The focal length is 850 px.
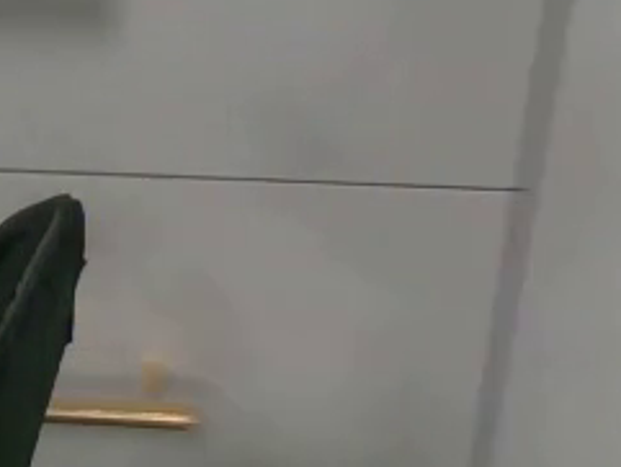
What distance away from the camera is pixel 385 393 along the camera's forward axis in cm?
35.2

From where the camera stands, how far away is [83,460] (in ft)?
1.327

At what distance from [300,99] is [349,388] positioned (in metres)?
0.144

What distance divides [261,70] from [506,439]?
0.686ft

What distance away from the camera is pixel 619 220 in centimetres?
27.5

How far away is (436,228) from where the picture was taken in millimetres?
285

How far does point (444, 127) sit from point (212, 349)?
0.141m

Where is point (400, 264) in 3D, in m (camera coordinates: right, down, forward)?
(0.032, 0.011, 0.299)

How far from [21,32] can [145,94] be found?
3.9 centimetres

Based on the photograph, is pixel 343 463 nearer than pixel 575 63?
No

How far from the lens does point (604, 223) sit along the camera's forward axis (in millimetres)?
277

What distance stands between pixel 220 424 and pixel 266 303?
0.086 meters

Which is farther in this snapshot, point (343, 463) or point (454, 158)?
point (343, 463)

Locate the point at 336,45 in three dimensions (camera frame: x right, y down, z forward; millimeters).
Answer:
(8, -54, 241)

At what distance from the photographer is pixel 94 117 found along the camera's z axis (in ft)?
0.874

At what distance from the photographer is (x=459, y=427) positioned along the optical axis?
0.365 m

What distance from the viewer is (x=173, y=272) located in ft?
1.023

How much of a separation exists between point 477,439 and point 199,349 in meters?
0.130

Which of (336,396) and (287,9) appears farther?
(336,396)

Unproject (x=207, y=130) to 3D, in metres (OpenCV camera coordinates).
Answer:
(-0.032, -0.032, 0.266)

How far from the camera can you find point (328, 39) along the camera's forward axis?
0.241m
